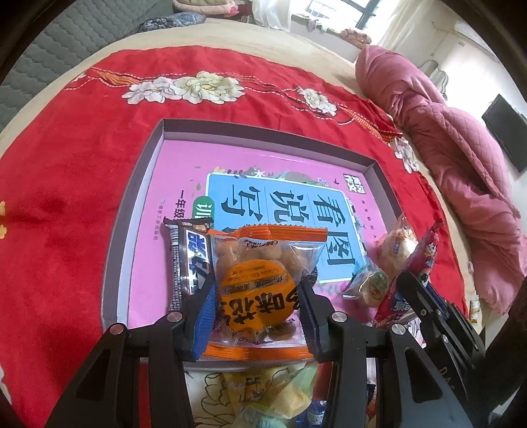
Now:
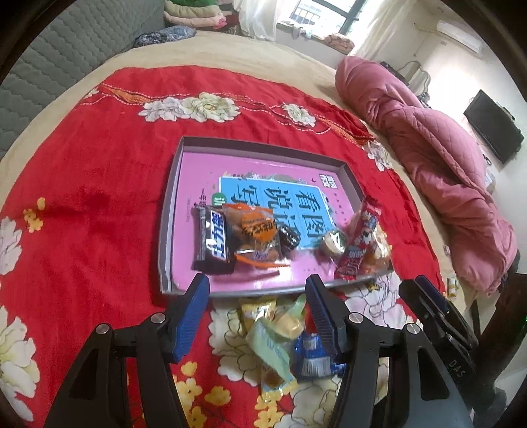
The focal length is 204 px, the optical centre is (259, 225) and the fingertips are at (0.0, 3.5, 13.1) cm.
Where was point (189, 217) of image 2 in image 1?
[158, 233]
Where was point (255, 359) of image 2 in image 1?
out of view
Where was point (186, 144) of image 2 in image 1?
[168, 128]
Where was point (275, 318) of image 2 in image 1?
[272, 391]
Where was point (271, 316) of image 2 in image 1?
[267, 388]
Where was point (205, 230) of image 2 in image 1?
[179, 259]
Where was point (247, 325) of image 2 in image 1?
[232, 398]
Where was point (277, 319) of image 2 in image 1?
[275, 393]
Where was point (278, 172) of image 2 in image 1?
[291, 169]
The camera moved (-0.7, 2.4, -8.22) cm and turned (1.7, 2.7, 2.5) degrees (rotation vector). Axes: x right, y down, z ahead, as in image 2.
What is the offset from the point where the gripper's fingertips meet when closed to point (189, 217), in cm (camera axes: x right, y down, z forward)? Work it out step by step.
Same point in image 1: (158, 233)
Lens distortion: too large to triangulate
Depth by eye ~ 23.3 cm
Right of the camera ~ -8.3 cm
Down from the camera ~ -1.0 cm
Offset = (right, down, depth) - fingertips = (-8.3, -1.0, 23.3) - (0.0, 3.5, 13.1) = (-8.3, -4.5, 10.2) cm
Between the fingers? no
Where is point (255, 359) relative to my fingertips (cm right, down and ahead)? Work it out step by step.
Same point in image 1: out of view, so can't triangulate
Depth by eye ~ 17.3 cm
Right of the camera ~ -0.4 cm
Down from the camera ~ 13.5 cm
Offset = (right, down, depth) - fingertips = (-0.4, 13.5, 17.3) - (0.0, 3.5, 13.1) = (-0.4, 10.0, 4.2) cm
Between the fingers? no
